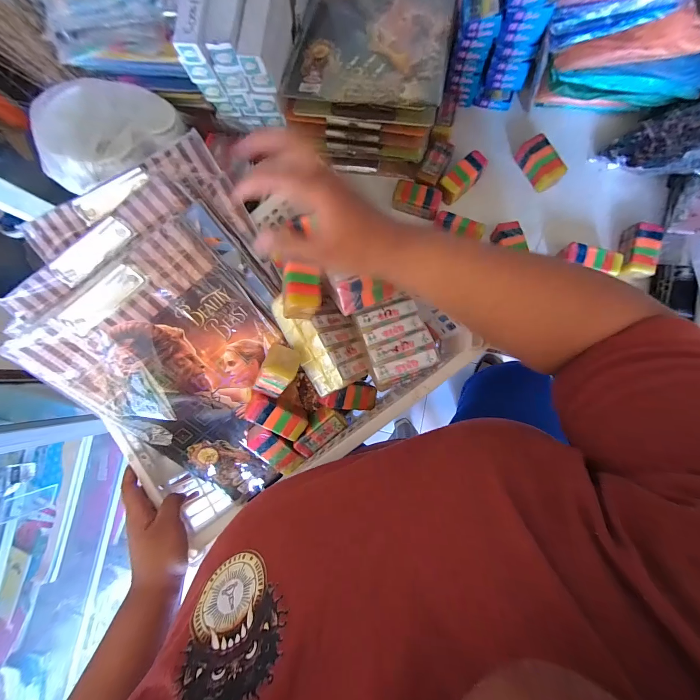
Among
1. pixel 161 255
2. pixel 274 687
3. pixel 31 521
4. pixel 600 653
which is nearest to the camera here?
pixel 600 653

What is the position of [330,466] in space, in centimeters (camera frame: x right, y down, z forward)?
(-1.9, 10.9, 27.9)

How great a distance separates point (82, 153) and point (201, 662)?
0.64 meters

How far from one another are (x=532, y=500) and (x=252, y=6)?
24.85 inches

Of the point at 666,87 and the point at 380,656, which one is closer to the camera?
the point at 380,656

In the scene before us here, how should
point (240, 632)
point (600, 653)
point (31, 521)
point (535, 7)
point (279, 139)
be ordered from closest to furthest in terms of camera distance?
point (600, 653) → point (240, 632) → point (279, 139) → point (535, 7) → point (31, 521)

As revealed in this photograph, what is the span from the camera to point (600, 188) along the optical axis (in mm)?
516

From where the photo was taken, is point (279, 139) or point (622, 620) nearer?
point (622, 620)

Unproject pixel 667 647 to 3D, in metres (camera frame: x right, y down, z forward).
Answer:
(0.116, 0.109, 0.109)

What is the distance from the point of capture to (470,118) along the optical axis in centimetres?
54.6

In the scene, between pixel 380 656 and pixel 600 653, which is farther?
pixel 380 656

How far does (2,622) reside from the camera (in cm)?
75.0

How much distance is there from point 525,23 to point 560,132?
0.18m

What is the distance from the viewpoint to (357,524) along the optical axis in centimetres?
20.4

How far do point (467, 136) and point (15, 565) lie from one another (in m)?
1.44

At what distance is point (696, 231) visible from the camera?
16.46 inches

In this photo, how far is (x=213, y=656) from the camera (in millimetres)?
169

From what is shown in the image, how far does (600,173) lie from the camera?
1.691 feet

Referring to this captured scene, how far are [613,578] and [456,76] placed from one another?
0.68m

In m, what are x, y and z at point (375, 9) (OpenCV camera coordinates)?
(0.042, -0.573, 0.502)

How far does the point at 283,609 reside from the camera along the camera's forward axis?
176 millimetres

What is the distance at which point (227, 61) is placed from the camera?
0.41 m

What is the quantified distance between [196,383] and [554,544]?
15.14 inches
